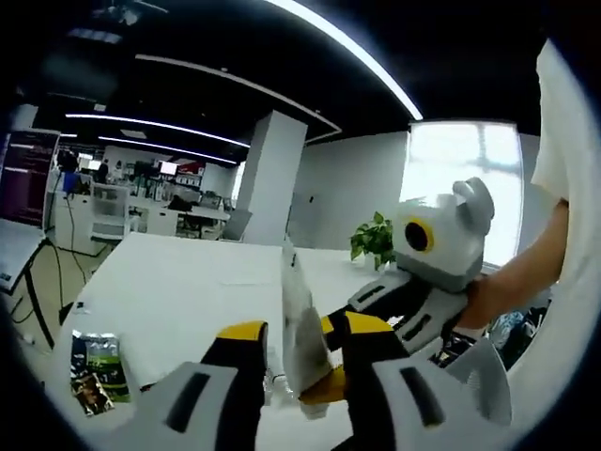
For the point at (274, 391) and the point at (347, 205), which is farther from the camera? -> the point at (347, 205)
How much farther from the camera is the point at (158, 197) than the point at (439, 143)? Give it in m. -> about 0.36 m
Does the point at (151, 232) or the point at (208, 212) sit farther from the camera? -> the point at (208, 212)
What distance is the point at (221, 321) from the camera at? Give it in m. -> about 0.39 m
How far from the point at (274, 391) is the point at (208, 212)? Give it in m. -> about 2.68 m
